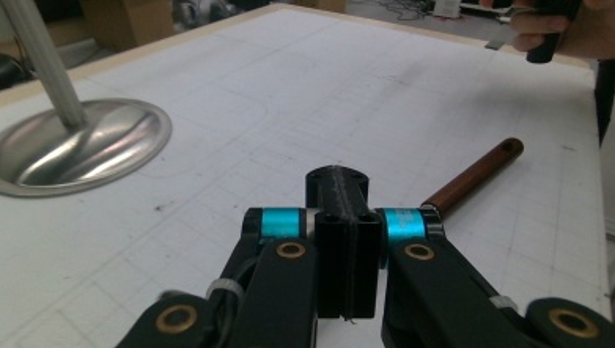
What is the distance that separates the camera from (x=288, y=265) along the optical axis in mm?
64

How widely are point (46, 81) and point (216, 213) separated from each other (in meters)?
0.167

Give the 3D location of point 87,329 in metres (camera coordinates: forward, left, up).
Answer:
(0.165, 0.109, -0.077)

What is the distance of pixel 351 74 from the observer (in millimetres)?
422

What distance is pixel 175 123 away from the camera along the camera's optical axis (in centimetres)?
32.1

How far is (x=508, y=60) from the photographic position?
19.08 inches

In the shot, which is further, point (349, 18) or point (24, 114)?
point (349, 18)

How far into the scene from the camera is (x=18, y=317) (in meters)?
0.168

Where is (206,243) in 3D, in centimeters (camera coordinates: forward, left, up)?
(21.0, 6.3, -4.3)

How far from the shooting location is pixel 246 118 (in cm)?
33.2

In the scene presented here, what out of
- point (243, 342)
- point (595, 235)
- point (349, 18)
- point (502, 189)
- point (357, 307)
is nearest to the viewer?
point (243, 342)

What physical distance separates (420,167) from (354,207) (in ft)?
0.696

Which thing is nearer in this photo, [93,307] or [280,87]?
[93,307]

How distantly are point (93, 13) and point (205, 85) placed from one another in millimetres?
2297

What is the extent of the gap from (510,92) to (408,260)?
0.412 meters

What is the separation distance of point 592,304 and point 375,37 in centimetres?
46.0

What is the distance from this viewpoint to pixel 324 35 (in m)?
0.541

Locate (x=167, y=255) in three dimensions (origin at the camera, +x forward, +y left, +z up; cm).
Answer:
(20.2, 8.4, -4.9)

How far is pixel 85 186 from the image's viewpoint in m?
0.246

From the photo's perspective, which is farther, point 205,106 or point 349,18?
point 349,18

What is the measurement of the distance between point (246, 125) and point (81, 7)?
258.1 cm

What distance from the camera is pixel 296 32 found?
551mm

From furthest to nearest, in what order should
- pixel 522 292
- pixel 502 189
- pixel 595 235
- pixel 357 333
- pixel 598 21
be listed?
pixel 598 21 > pixel 502 189 > pixel 595 235 > pixel 522 292 > pixel 357 333
